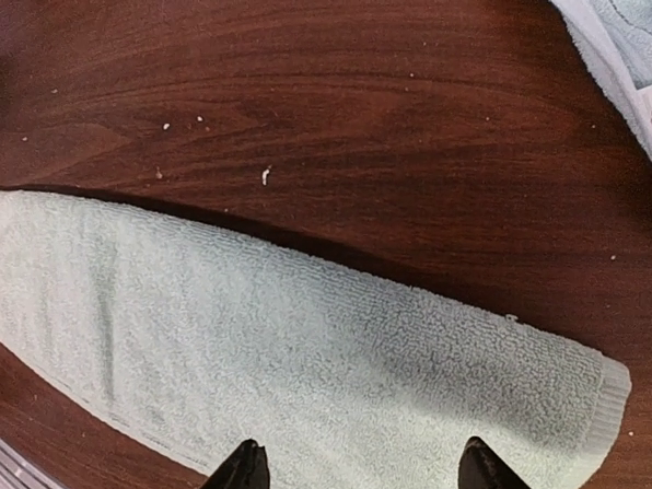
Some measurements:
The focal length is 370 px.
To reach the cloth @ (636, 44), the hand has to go right.
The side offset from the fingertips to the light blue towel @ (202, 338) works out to 73 mm left.
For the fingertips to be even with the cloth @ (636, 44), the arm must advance 71 mm.
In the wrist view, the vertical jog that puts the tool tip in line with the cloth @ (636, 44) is 128 mm up.
